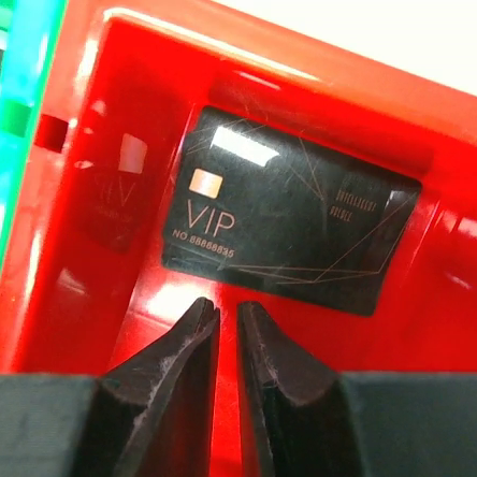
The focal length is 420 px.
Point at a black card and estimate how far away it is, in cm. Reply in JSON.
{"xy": [277, 214], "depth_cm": 15.4}
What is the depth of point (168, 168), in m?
0.149
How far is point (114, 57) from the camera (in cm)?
9.0
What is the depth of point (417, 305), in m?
0.156
